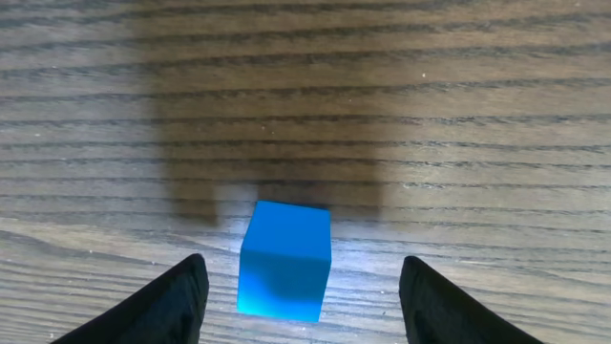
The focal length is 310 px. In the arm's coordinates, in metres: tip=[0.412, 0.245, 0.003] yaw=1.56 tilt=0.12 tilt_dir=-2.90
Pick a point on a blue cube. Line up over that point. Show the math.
Blue cube: pixel (284, 260)
Going straight down, the gripper lands at: (305, 271)
Error right in the image ~ -0.005 m
Error up in the image ~ 0.010 m
Image right, in the arm's axes = (cos(yaw), sin(yaw)) = (cos(1.56), sin(1.56)) = (0.011, 1.000)
Image up, in the arm's axes = (-sin(yaw), cos(yaw)) = (-1.000, 0.011)
Move = error right * image right + error up * image up = -0.005 * (0.011, 1.000) + 0.010 * (-1.000, 0.011) = (-0.010, -0.005) m
New position = tip + move = (0.412, 0.245) + (-0.010, -0.005) = (0.402, 0.240) m
Distance to move = sqrt((-0.010)**2 + (-0.005)**2) = 0.011 m
Lined up to begin with (within 0.02 m)? 0.011 < 0.02, so yes
